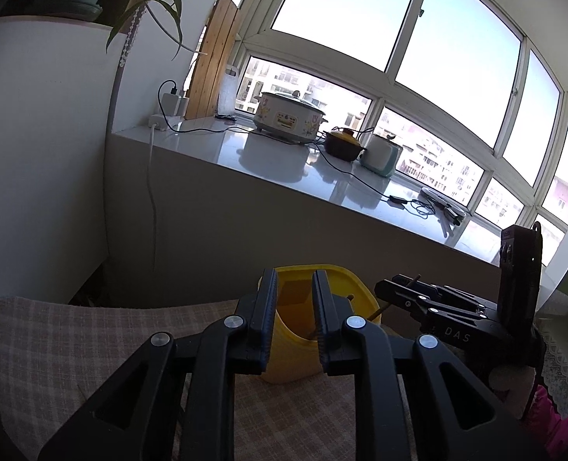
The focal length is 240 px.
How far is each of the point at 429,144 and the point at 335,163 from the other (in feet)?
2.333

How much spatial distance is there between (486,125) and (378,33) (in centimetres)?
84.6

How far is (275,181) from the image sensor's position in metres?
0.403

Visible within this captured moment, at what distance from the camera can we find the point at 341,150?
0.875m

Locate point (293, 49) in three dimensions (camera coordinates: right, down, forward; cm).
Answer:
(3.4, -78.4, 83.2)

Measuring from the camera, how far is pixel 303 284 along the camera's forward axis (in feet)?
1.042

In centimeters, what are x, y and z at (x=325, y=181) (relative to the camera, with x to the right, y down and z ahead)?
(9.2, -10.9, 51.8)

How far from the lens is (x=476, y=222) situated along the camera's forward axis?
97.7 cm

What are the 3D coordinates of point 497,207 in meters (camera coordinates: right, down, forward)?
(1.513, -0.136, 1.201)

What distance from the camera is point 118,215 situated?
430mm

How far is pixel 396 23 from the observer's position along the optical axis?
733 mm

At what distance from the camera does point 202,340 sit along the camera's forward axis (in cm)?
6.8

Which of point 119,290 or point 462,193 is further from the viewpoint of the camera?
point 462,193

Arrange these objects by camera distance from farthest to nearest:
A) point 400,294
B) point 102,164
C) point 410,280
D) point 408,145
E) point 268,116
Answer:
point 408,145 → point 268,116 → point 102,164 → point 410,280 → point 400,294

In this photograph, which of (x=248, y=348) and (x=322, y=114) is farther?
(x=322, y=114)

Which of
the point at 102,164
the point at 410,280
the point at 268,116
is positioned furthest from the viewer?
the point at 268,116

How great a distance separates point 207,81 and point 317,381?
84.4 cm

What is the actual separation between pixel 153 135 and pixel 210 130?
196 mm

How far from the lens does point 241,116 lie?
100.0cm

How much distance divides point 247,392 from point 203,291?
292 millimetres

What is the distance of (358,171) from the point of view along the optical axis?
768mm

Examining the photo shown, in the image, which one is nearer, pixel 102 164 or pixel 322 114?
pixel 102 164

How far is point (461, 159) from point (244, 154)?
1275mm
